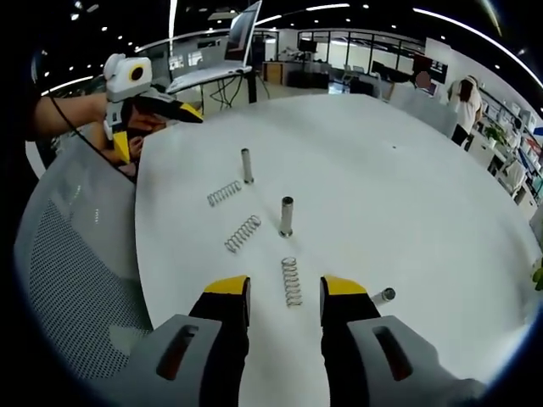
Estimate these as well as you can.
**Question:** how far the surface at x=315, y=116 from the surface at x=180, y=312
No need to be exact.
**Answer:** 571 mm

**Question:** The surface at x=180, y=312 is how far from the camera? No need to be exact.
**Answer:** 140 mm

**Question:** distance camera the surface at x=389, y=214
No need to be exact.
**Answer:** 236 mm

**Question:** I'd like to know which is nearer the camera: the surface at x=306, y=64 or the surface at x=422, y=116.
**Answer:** the surface at x=422, y=116

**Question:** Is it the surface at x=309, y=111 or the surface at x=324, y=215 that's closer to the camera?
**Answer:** the surface at x=324, y=215

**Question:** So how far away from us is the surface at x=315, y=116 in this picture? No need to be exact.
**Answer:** 508 mm

